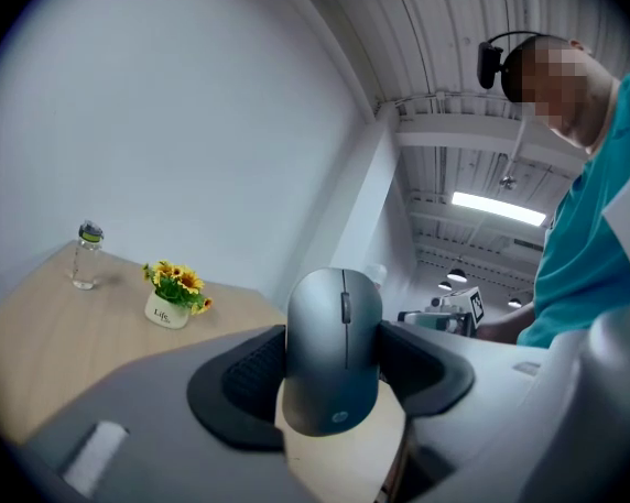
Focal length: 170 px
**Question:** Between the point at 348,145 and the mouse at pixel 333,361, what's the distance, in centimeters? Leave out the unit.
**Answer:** 161

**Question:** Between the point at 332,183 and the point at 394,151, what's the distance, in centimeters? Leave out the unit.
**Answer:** 91

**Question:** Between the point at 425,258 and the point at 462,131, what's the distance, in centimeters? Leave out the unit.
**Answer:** 414

